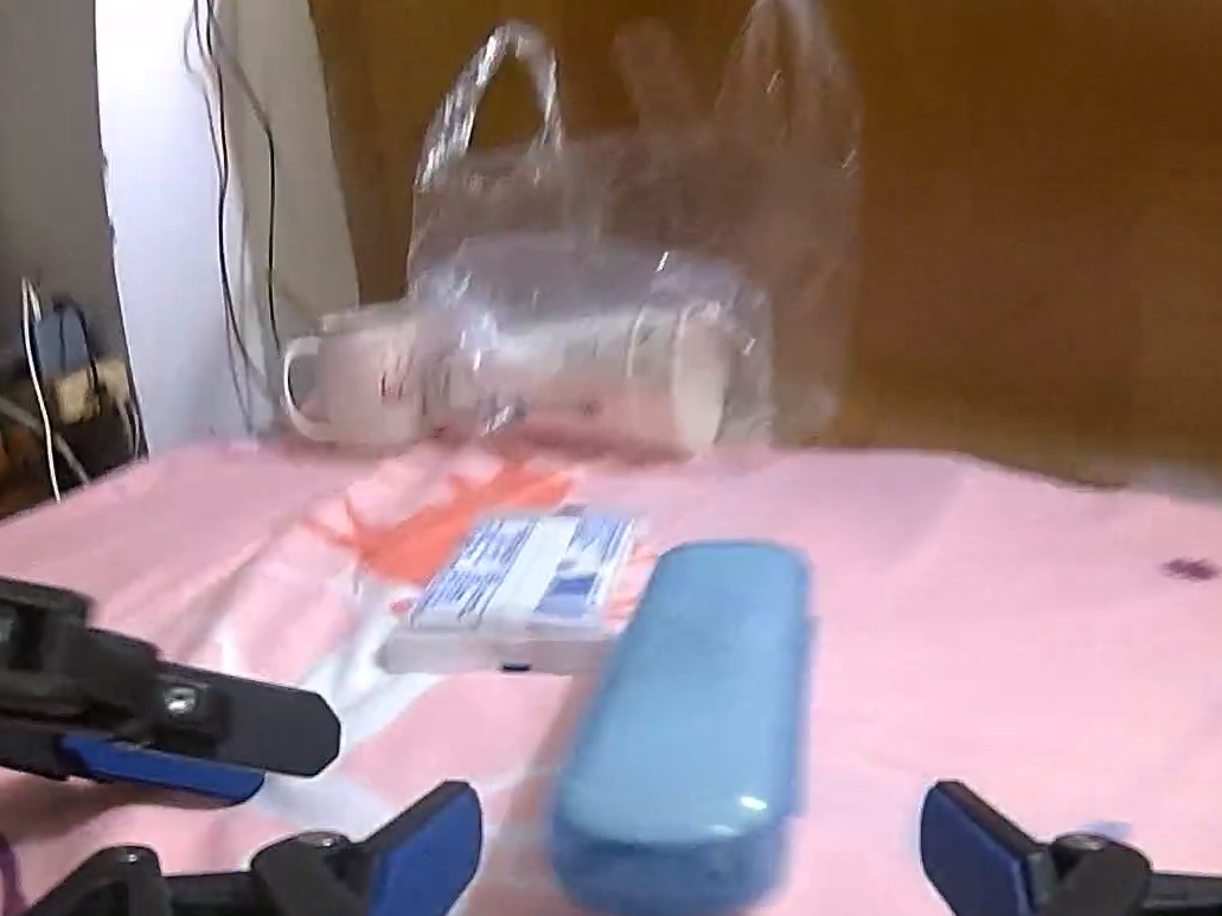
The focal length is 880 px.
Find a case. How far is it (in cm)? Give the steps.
Position in the image: (686, 723)
Edge pixels: (578, 717), (805, 745)
Apparent size = √((805 − 578)² + (745 − 717)²) = 229 px
True size ≈ 5.3 cm
Depth = focal length × true size / apparent size = 880 × 5.3 / 229 = 20.4 cm
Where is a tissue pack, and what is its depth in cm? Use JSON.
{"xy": [526, 590], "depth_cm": 30.3}
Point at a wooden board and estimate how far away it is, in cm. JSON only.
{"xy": [1072, 181], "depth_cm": 39.3}
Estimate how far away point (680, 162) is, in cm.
48.4
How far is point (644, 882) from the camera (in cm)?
16.8
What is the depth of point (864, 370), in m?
0.50
